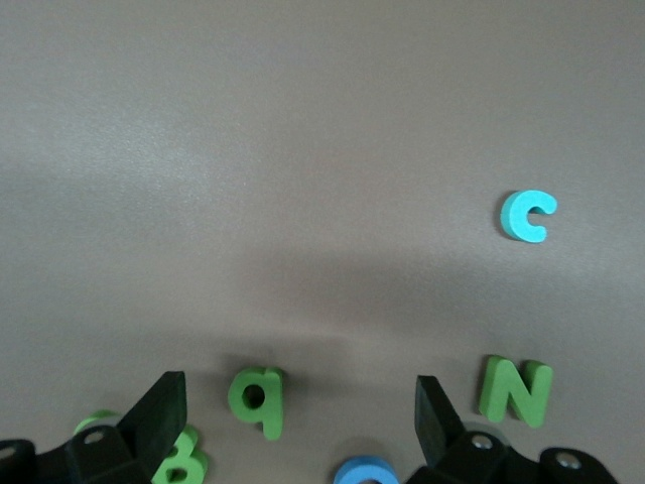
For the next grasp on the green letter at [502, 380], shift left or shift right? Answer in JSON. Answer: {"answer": "right"}
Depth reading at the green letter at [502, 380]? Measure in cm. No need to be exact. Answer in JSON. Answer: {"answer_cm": 19}
